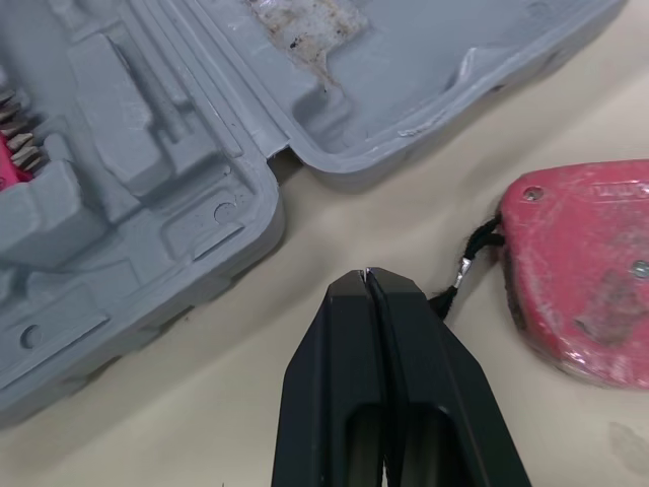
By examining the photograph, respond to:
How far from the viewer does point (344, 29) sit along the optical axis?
0.166 metres

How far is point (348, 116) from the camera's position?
6.00 inches

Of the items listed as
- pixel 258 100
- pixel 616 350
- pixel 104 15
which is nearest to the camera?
pixel 616 350

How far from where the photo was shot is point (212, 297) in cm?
14.0

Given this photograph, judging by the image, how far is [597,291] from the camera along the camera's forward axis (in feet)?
0.335

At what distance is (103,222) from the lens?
142 mm

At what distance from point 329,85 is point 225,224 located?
0.070m

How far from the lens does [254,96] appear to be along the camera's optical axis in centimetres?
13.7

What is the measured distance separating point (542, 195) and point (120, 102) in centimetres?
14.9

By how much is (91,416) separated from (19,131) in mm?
115

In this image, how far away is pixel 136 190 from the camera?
13.9 cm

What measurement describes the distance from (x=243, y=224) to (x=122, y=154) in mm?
57

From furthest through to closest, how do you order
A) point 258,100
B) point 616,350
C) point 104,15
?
1. point 104,15
2. point 258,100
3. point 616,350

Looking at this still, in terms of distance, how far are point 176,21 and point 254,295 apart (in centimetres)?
11.3

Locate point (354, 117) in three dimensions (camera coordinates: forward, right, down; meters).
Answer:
(0.154, 0.011, -0.049)

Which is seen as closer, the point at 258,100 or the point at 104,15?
the point at 258,100

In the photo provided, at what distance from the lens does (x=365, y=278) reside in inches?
3.68

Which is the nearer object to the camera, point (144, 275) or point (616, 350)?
point (616, 350)

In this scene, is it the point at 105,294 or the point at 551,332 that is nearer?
the point at 551,332

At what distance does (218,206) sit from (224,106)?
3.5 centimetres

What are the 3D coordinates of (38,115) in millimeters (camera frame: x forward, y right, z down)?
(161, -118, -52)

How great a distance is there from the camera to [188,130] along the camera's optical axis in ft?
0.480

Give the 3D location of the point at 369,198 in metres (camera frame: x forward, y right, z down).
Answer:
(0.146, 0.016, -0.017)
